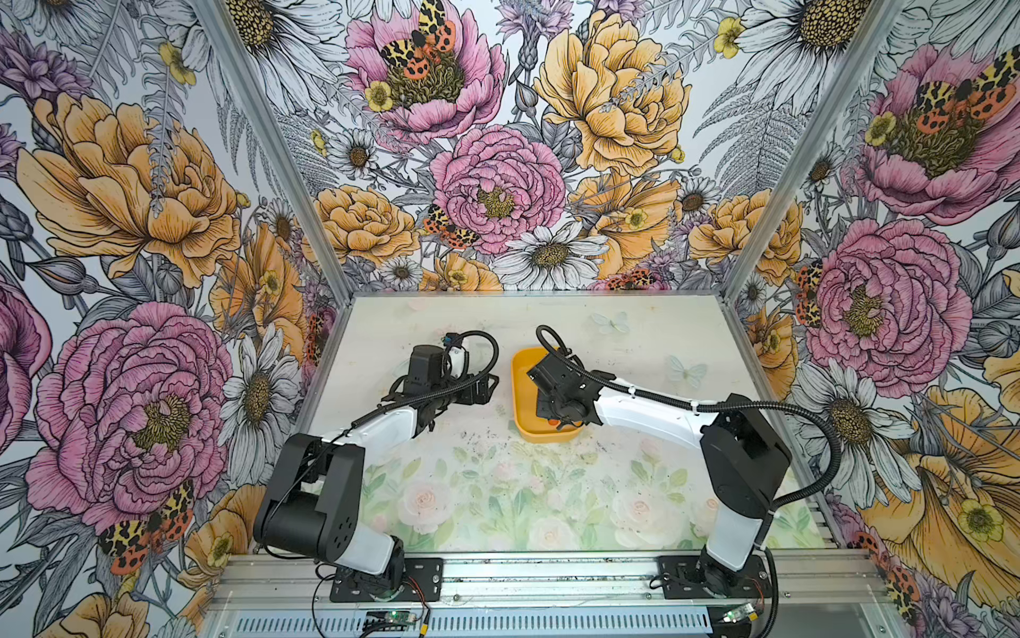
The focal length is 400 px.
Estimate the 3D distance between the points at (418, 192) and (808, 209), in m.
0.94
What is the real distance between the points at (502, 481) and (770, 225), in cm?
94.5
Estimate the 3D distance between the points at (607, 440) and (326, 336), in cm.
85.1
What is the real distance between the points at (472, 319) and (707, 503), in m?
0.74
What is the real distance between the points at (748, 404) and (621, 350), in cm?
60.7
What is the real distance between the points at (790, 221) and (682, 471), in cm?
67.3
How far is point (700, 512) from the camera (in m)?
0.84
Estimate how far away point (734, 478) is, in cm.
47.9
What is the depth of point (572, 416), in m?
0.67
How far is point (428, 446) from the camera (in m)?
0.94
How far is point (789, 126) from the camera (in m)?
0.90
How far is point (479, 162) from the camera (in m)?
0.96
